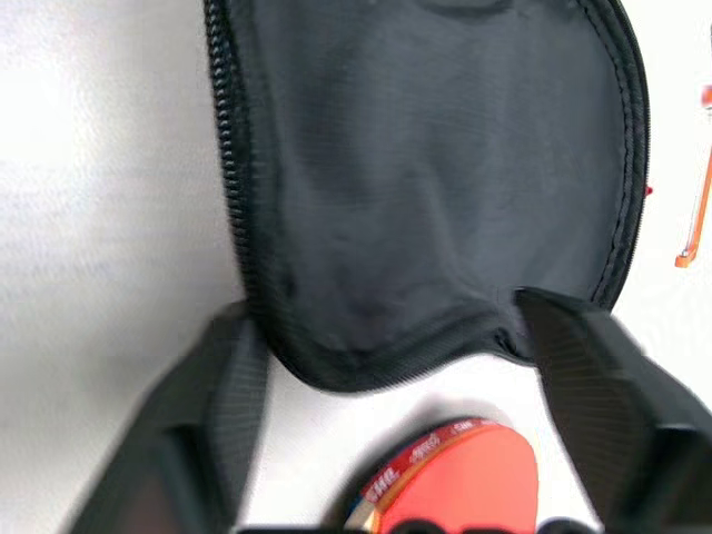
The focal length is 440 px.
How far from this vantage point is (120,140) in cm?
9.0

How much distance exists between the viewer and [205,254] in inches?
3.95

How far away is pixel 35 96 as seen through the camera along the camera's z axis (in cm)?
8.1

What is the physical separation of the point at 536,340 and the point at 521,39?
0.366 feet

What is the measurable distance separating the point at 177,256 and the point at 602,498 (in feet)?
0.311

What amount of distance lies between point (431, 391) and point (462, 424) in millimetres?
18

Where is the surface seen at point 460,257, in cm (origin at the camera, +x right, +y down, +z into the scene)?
(3.5, -0.3, 13.9)

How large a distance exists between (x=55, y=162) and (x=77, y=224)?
0.040 ft

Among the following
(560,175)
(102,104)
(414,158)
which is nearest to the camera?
(102,104)

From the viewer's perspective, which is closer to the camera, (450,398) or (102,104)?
(102,104)

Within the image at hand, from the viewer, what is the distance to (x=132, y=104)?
90 millimetres

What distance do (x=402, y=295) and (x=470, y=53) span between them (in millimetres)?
77

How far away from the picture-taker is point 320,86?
94mm

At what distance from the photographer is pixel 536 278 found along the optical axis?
0.173 m

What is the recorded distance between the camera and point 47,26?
0.081 metres

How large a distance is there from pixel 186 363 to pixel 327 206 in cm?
4.7

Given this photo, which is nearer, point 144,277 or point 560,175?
point 144,277

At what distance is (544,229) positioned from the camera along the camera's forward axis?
0.173 meters

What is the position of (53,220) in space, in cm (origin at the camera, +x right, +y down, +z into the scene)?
(-5.8, -0.9, 8.5)

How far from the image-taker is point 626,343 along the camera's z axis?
2.90 inches

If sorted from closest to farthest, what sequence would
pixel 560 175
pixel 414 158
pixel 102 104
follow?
pixel 102 104 → pixel 414 158 → pixel 560 175

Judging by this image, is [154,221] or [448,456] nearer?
[154,221]

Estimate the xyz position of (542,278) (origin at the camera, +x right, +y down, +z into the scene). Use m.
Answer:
(0.077, 0.005, 0.175)
